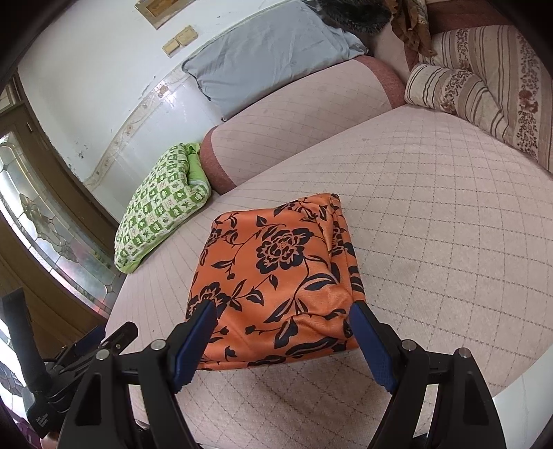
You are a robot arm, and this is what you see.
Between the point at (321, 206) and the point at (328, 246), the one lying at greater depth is the point at (321, 206).
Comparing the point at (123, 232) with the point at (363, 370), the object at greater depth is the point at (123, 232).
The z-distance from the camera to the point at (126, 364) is 61 millimeters.
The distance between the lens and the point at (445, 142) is 290 millimeters.
